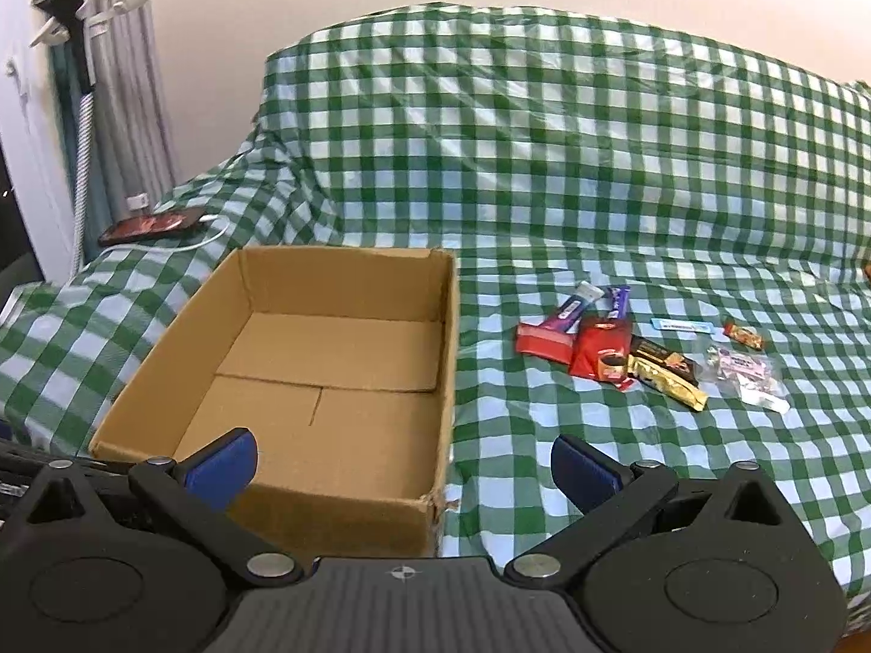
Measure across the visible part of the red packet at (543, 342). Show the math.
Actual span ≈ 7.9 cm
Opposite edges: (515, 335), (573, 351)
Span in the image = √((573 − 515)² + (351 − 335)²) = 60 px
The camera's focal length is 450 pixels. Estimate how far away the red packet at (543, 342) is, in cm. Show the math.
Distance = focal length × actual span ÷ span in the image = 450 × 7.9 ÷ 60 = 59.2 cm
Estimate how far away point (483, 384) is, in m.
0.522
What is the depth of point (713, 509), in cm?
6.2
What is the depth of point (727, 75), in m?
0.577
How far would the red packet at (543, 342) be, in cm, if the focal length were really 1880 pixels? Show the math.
Distance = focal length × actual span ÷ span in the image = 1880 × 7.9 ÷ 60 = 247.5 cm
